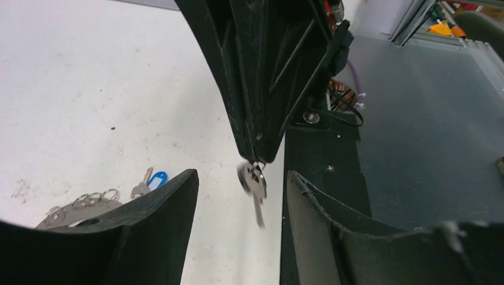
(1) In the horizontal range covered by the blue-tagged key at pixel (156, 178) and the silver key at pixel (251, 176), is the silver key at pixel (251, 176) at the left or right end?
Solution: right
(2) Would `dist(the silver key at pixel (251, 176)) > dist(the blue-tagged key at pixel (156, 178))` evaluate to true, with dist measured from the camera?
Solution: no
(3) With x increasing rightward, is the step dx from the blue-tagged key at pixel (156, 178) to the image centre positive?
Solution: yes
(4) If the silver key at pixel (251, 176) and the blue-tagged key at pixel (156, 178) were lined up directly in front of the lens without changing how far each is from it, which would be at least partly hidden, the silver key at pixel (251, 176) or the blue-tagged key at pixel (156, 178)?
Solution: the blue-tagged key
